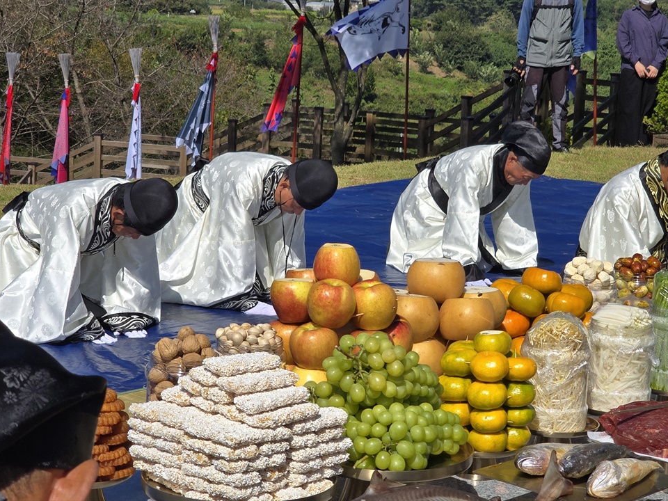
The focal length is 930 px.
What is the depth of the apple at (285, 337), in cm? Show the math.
Endpoints: (291, 323), (286, 364)
True size ≈ 13.2 cm
Apparent size = √((291 - 286)² + (364 - 323)²) = 41 px
Distance from the camera = focal length · true size / apparent size = 930 · 13.2 / 41 = 299.4 cm
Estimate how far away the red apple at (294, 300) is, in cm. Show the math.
Endpoints: (292, 278), (292, 323)
True size ≈ 14.9 cm
Apparent size = 323 - 278 = 45 px
Distance from the camera = focal length · true size / apparent size = 930 · 14.9 / 45 = 307.9 cm
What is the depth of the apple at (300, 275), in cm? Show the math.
Endpoints: (285, 274), (316, 278)
True size ≈ 11.2 cm
Apparent size = √((316 - 285)² + (278 - 274)²) = 31 px
Distance from the camera = focal length · true size / apparent size = 930 · 11.2 / 31 = 336.0 cm
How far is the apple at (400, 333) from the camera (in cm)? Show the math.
Endpoints: (389, 325), (412, 348)
True size ≈ 10.3 cm
Apparent size = √((412 - 389)² + (348 - 325)²) = 33 px
Distance from the camera = focal length · true size / apparent size = 930 · 10.3 / 33 = 290.3 cm
